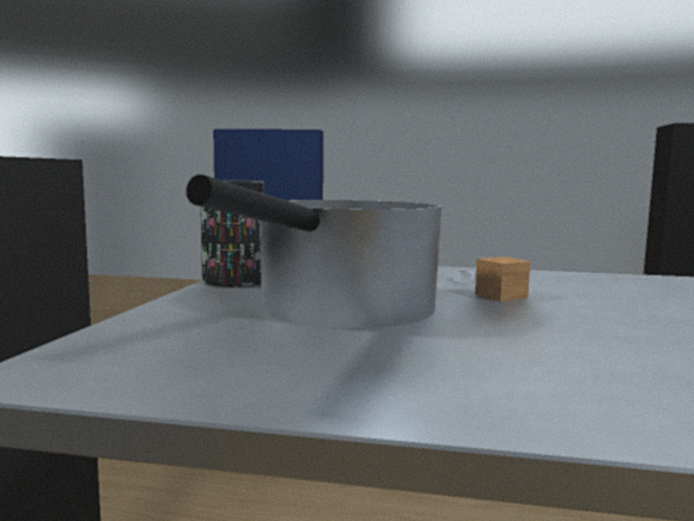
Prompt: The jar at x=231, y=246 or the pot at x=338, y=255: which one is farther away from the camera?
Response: The jar is further.

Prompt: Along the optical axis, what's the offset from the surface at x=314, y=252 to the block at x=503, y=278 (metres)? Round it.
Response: Approximately 0.14 metres.

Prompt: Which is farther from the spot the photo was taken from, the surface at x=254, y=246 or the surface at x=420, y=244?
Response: The surface at x=254, y=246 is the farther one.

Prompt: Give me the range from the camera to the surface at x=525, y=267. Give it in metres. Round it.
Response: It's 0.71 metres away.

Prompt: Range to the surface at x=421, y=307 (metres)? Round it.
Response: It's roughly 0.60 metres from the lens.

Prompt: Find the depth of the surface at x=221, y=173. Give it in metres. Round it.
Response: Depth: 2.18 metres.

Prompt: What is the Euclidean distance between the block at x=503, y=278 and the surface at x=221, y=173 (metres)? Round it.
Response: I'd say 1.66 metres.

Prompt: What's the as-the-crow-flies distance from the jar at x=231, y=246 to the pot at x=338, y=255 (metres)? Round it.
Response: Estimated: 0.24 metres.

